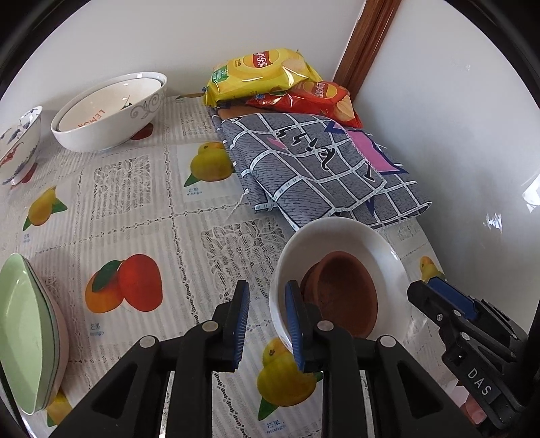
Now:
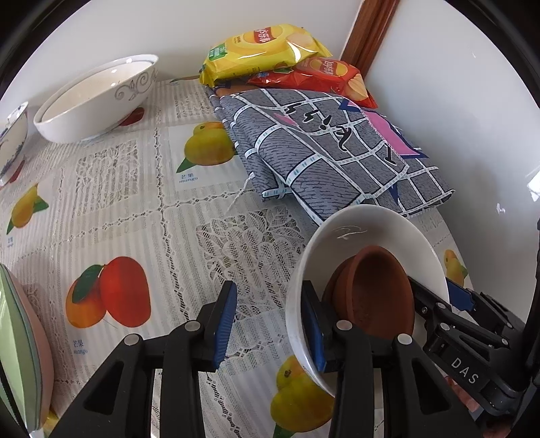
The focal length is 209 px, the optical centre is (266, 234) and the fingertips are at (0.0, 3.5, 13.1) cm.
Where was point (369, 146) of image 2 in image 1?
[350, 165]
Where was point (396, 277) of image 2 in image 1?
[361, 278]
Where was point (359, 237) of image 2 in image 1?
[328, 243]
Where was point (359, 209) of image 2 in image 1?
[326, 221]
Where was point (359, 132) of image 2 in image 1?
[342, 152]
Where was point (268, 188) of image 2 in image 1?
[259, 202]
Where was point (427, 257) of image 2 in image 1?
[390, 263]
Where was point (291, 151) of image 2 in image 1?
[278, 173]
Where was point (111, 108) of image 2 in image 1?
[126, 125]
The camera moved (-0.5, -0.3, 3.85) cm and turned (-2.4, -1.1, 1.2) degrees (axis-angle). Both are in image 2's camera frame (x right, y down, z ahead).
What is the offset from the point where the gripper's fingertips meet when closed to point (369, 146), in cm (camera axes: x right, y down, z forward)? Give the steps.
Same point in image 1: (350, 165)
Lens distortion: too large to triangulate
Depth: about 20.0 cm
Right of the camera: about 11.5 cm
Down from the camera: about -9.9 cm
From the fingertips = (right, down, depth) - fingertips = (11.5, -9.9, 20.0) - (0.0, 3.5, 13.1) = (11.5, -13.4, 6.9) cm
Is that point where the fingertips would close? no
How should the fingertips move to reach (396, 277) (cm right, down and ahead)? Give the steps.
Same point in image 1: (361, 278)
Lens distortion: too large to triangulate
Depth: about 11.5 cm
Right of the camera: about 8.5 cm
Down from the camera: about 2.8 cm
From the fingertips = (right, down, depth) - fingertips = (8.5, 2.8, 11.5) - (0.0, 3.5, 13.1) = (8.5, -0.7, -1.6) cm
Is that point where the fingertips would close? no
